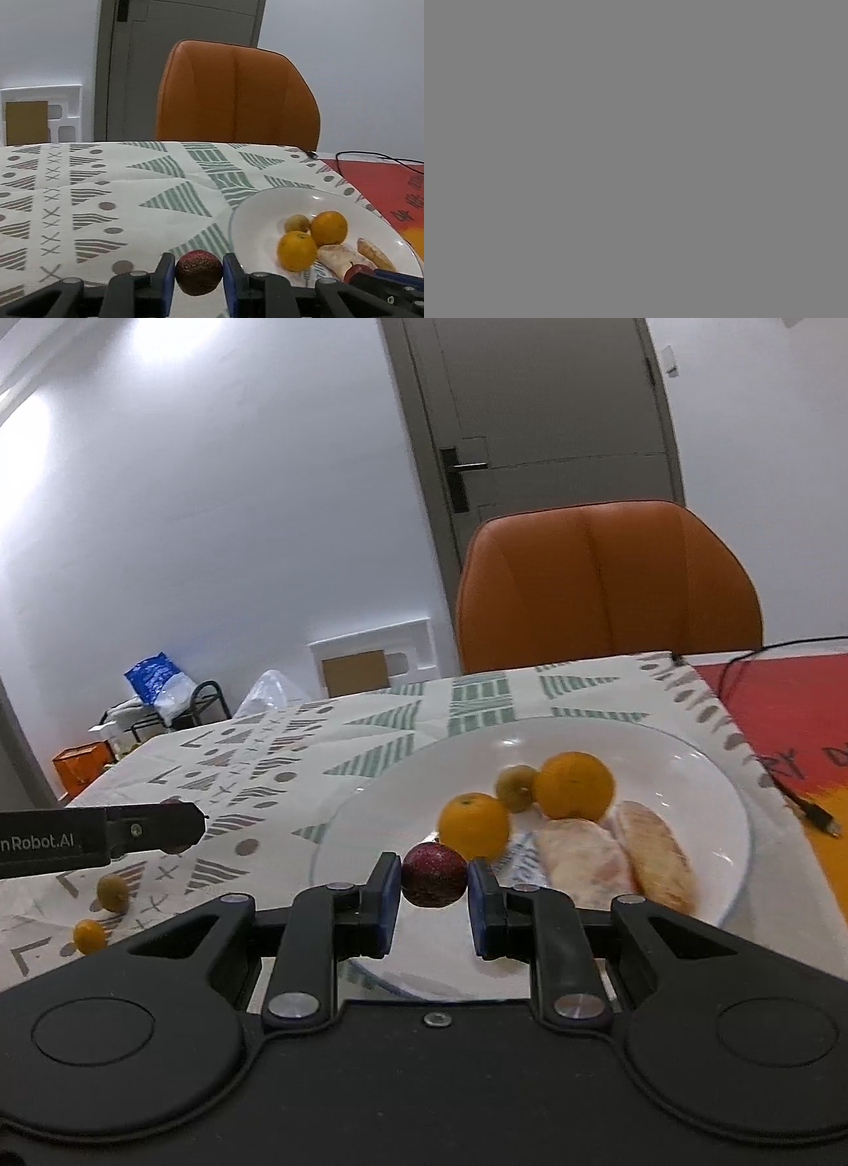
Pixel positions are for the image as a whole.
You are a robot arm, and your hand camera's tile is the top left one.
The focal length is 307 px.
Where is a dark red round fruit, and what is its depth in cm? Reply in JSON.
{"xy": [198, 273], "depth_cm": 13.1}
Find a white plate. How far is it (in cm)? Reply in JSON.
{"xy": [257, 209], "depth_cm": 31.3}
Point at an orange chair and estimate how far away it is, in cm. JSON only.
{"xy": [237, 98], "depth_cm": 79.2}
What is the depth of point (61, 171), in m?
0.372
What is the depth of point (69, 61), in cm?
139.2
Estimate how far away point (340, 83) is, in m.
1.082
